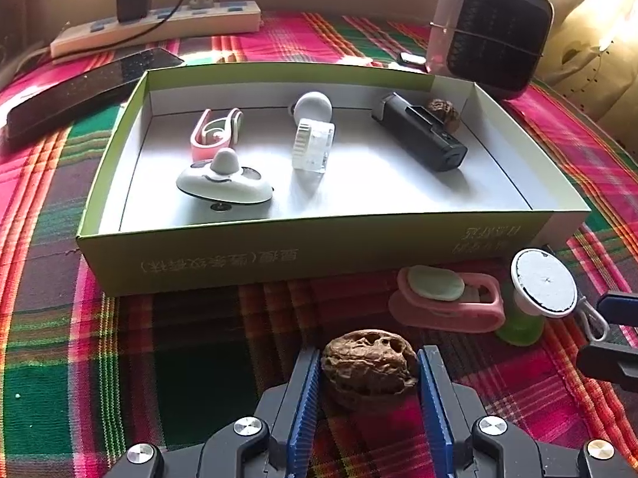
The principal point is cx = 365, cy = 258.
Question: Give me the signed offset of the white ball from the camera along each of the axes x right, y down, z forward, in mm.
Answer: (-32, -95, 199)

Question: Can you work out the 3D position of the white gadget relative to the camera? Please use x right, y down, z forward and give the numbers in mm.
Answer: (-60, -36, 142)

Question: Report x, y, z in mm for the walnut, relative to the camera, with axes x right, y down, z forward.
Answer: (1, 33, 105)

